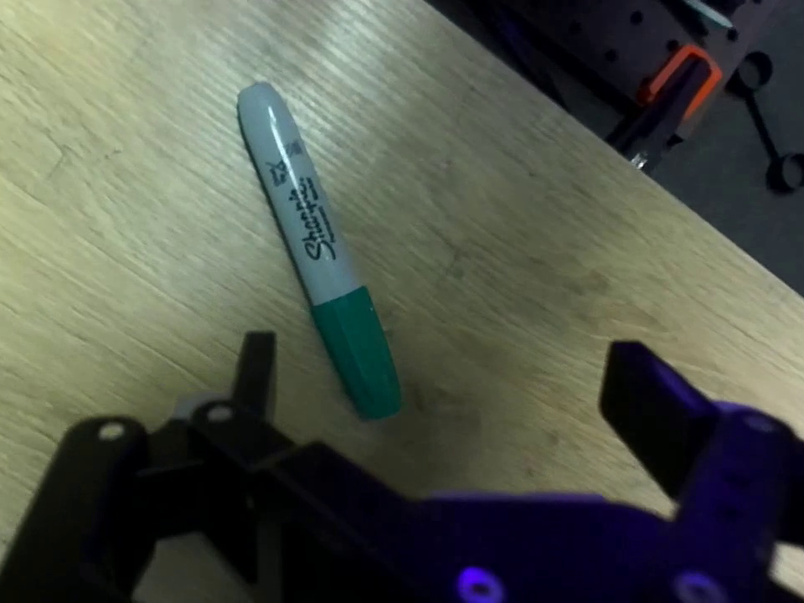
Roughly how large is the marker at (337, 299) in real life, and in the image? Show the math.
Real size ~ 14.1 cm
Edge pixels: (249, 87), (386, 415)
Size in pixels = sqrt((386 - 249)**2 + (415 - 87)**2) = 355 px
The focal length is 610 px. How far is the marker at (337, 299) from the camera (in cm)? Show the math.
Distance = focal length * real size / size in pixels = 610 * 14.1 / 355 = 24.2 cm
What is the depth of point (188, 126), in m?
0.245
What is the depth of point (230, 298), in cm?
24.9
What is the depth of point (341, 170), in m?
0.251
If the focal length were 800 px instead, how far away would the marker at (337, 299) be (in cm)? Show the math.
Distance = focal length * real size / size in pixels = 800 * 14.1 / 355 = 31.8 cm
